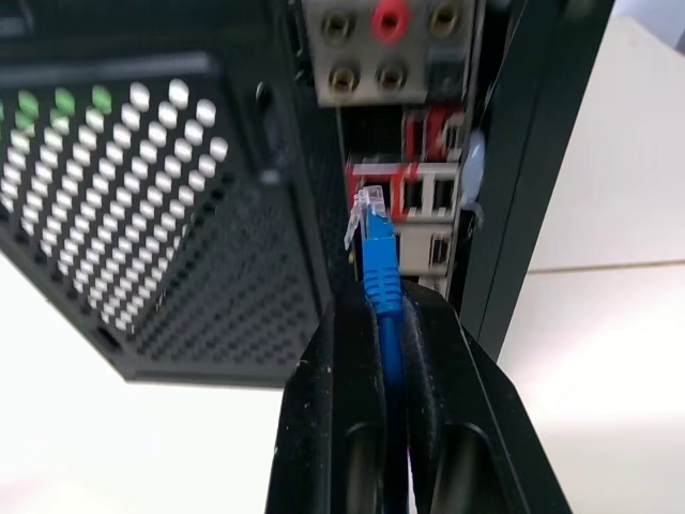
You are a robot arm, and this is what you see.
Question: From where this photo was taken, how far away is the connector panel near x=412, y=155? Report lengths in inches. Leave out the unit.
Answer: 4.8

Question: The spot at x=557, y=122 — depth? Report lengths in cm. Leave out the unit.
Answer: 10.7

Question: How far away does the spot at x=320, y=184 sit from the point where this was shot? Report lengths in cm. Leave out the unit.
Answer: 12.8

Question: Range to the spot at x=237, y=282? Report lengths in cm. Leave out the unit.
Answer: 16.2

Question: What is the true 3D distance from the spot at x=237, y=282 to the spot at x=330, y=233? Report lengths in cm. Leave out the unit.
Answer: 4.5

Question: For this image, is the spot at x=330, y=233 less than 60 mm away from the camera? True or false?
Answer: False

